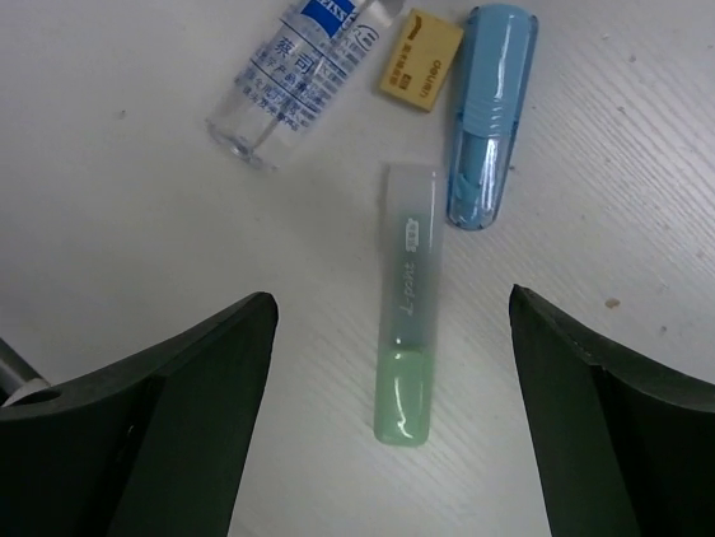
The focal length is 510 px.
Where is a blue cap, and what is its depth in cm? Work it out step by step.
Position in the image: (501, 31)
Endpoints: (462, 228), (506, 5)
Size in the image = √((506 − 462)² + (228 − 5)²) = 227 px
True size ≈ 8.4 cm
Distance = focal length × true size / size in the image = 510 × 8.4 / 227 = 18.9 cm
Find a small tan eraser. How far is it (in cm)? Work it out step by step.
Position in the image: (423, 56)
Endpoints: (404, 99), (439, 18)
Size in the image = √((439 − 404)² + (99 − 18)²) = 88 px
True size ≈ 3.2 cm
Distance = focal length × true size / size in the image = 510 × 3.2 / 88 = 18.5 cm
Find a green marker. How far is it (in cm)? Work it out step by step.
Position in the image: (414, 218)
Endpoints: (399, 444), (417, 166)
Size in the image = √((417 − 399)² + (444 − 166)²) = 279 px
True size ≈ 11.7 cm
Distance = focal length × true size / size in the image = 510 × 11.7 / 279 = 21.4 cm
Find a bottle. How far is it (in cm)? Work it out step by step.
Position in the image: (295, 73)
Endpoints: (289, 6), (360, 59)
Size in the image = √((360 − 289)² + (59 − 6)²) = 89 px
True size ≈ 3.0 cm
Distance = focal length × true size / size in the image = 510 × 3.0 / 89 = 17.2 cm
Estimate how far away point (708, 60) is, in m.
0.193
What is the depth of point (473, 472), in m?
0.222
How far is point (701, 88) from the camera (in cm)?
19.5
